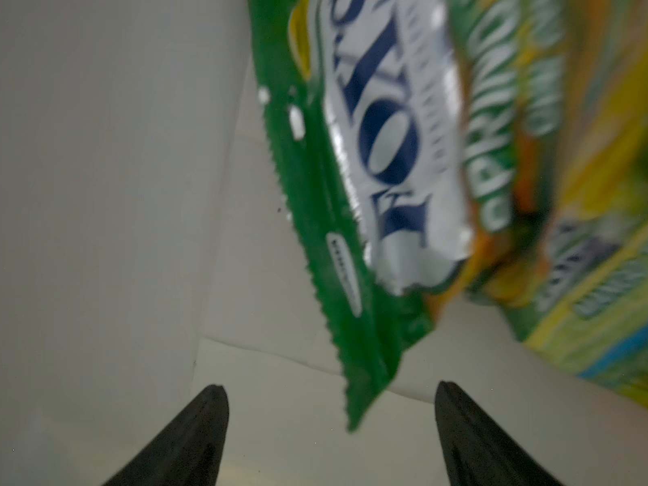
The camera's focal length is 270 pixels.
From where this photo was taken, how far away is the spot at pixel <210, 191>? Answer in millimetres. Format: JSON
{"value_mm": 126}
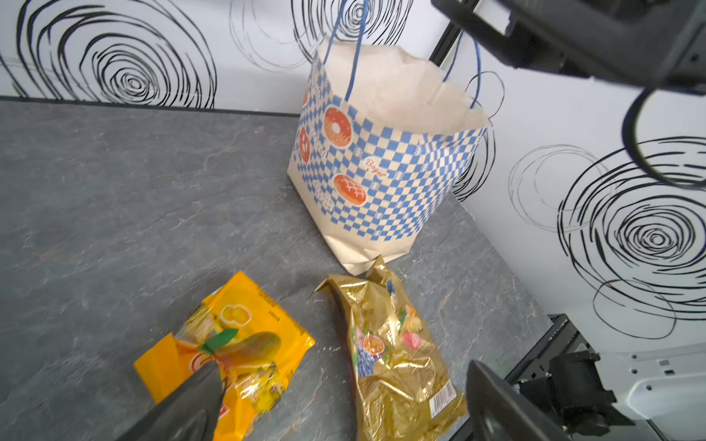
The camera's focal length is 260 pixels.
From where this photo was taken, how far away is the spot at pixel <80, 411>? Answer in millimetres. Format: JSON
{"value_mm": 246}
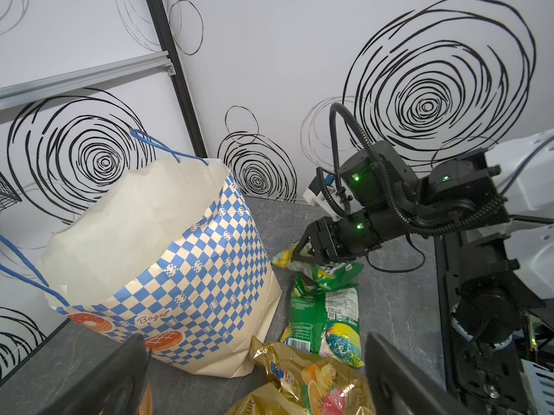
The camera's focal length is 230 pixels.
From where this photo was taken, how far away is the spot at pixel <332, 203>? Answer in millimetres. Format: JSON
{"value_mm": 374}
